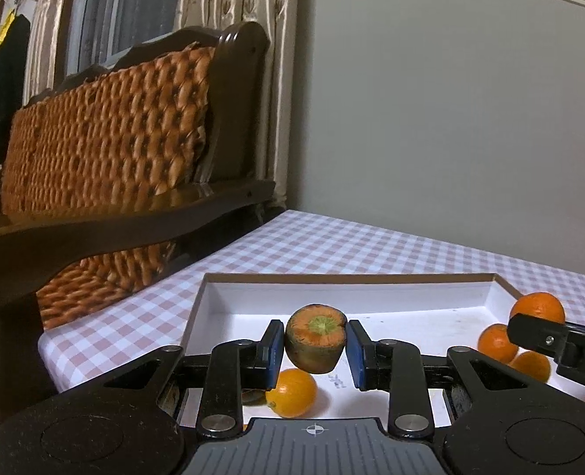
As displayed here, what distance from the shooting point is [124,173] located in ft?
2.108

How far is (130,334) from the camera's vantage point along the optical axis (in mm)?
278

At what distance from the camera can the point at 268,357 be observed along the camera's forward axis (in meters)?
0.107

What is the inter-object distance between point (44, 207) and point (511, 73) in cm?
130.0

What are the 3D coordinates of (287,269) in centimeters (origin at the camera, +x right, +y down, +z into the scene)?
(-0.7, 4.2, 43.2)

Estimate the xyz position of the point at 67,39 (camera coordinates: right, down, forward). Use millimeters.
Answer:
(-1227, -1064, 1219)

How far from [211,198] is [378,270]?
274 mm

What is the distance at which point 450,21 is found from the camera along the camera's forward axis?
0.473m

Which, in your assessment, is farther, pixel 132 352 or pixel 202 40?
pixel 202 40

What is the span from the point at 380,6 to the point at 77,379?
74.9 cm

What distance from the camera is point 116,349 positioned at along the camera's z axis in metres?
0.255

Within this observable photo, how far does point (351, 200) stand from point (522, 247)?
36.2 centimetres

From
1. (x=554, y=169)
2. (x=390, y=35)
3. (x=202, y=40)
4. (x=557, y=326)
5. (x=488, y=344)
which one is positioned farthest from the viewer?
(x=202, y=40)

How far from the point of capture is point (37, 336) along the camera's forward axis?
10.68 inches

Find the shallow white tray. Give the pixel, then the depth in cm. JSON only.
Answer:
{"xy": [210, 297], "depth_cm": 30.5}

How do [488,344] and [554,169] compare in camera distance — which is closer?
[488,344]

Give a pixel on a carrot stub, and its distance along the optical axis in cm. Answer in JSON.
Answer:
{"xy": [316, 343], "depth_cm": 13.8}

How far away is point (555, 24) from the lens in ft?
1.197

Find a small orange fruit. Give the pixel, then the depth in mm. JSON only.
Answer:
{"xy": [292, 394], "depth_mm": 195}

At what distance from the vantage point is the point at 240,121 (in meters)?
0.614
